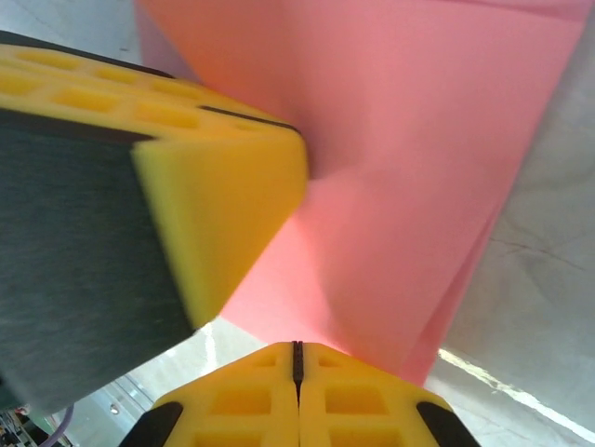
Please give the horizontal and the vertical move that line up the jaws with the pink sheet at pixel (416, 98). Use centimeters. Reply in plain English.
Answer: Correction is 2.0 cm to the right and 6.4 cm up.
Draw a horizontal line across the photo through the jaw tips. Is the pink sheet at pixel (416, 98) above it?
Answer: Yes.
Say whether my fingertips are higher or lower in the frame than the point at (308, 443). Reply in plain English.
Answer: The fingertips are higher in the frame.
